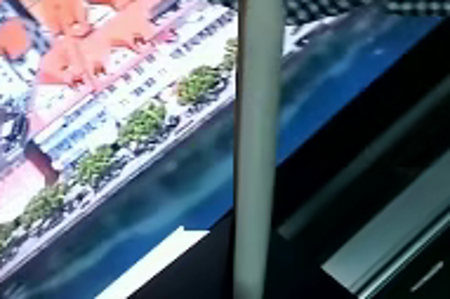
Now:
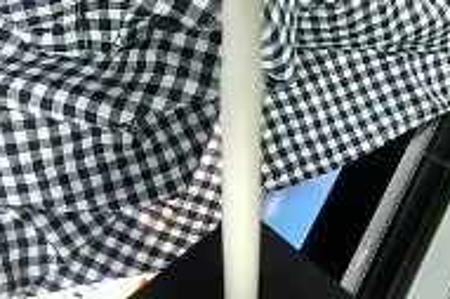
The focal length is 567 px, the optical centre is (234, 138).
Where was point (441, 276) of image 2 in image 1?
out of view
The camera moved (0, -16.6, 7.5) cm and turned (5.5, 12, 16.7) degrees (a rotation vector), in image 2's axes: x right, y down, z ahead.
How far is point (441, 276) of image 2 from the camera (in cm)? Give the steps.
In image 1: out of view, so can't triangulate
Depth ≈ 35.8 cm
